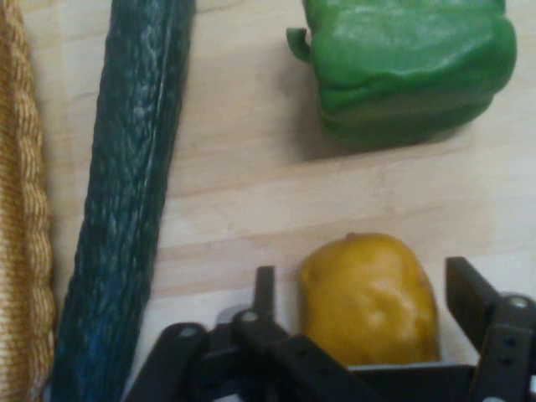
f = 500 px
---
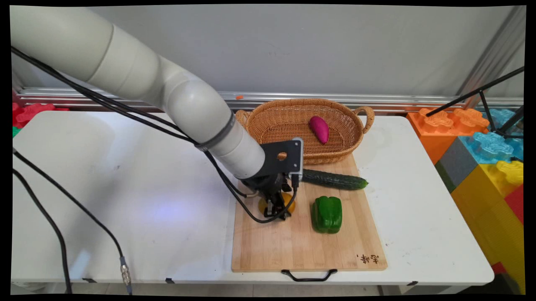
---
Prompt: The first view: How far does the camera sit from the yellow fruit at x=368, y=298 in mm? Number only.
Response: 178

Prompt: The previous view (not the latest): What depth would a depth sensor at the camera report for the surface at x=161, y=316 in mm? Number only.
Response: 247

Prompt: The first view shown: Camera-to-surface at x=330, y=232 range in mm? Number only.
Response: 239

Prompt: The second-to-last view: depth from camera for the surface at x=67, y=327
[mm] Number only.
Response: 219

